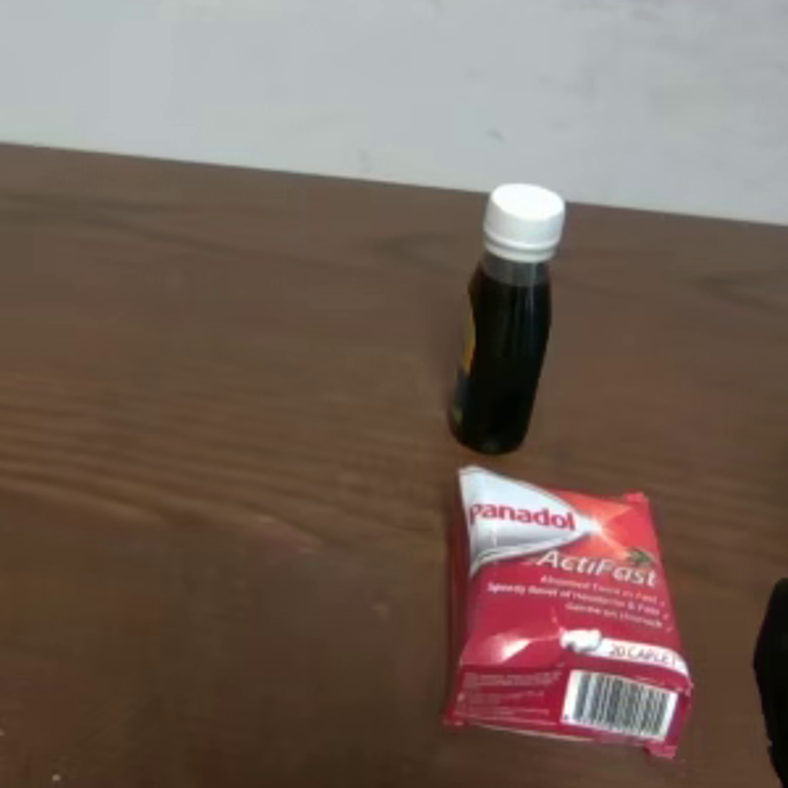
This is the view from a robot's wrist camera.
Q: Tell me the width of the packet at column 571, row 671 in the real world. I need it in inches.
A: Roughly 2.7in
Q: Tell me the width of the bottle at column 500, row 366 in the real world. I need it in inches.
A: Roughly 1.2in
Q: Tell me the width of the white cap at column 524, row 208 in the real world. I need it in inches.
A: Roughly 1.1in
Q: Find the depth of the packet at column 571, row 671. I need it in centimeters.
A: Roughly 24.9cm
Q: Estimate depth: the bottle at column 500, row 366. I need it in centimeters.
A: Roughly 34.5cm
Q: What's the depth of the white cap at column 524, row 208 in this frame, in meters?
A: Roughly 0.319m
